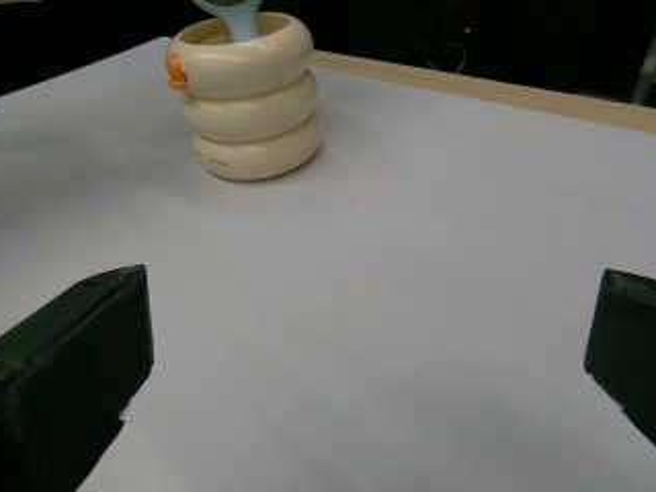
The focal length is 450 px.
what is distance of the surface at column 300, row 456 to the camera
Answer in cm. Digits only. 18.2
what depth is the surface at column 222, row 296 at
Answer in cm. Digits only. 25.3
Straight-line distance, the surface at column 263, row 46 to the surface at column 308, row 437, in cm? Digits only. 23.0
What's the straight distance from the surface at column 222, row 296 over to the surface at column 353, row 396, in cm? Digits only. 9.8
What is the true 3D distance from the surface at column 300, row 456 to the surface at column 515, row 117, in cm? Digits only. 32.8
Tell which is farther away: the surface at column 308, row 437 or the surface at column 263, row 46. surface at column 263, row 46
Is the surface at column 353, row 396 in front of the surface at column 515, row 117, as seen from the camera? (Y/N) Y
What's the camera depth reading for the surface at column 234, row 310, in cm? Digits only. 24.4
